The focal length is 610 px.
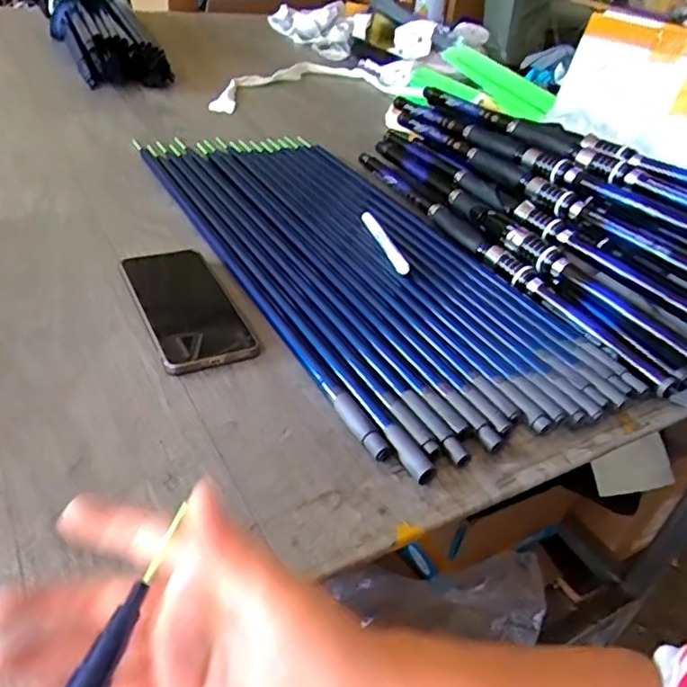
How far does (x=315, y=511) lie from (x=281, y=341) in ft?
0.542

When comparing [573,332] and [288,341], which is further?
[573,332]

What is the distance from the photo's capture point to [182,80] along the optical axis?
1086 mm

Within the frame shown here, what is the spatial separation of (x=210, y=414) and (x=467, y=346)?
0.736 feet

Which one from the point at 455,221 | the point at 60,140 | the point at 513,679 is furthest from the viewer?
the point at 60,140

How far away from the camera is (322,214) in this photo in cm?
69.3

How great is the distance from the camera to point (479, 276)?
0.623 metres

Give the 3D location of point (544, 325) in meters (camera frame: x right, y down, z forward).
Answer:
(0.186, -0.016, 0.565)

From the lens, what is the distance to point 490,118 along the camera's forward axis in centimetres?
77.1

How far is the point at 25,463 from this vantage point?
0.381 m

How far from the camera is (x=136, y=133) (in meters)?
0.847

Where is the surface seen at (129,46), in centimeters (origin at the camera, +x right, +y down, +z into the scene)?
(-34.9, -48.4, 99.6)

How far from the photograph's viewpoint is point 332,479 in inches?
15.61

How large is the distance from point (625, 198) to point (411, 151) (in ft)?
1.030

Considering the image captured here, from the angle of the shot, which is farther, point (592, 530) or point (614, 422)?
point (592, 530)

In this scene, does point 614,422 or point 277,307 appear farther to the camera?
point 277,307

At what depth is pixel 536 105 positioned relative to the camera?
43.76 inches

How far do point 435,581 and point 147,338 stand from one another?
2.328 feet

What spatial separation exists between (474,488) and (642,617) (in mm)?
1119

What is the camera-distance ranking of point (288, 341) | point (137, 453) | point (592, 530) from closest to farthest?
point (137, 453) → point (288, 341) → point (592, 530)

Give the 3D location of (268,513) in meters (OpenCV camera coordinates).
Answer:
(-0.045, 0.103, 0.369)

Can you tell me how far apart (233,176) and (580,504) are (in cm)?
82.8

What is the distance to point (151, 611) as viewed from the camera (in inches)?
10.33
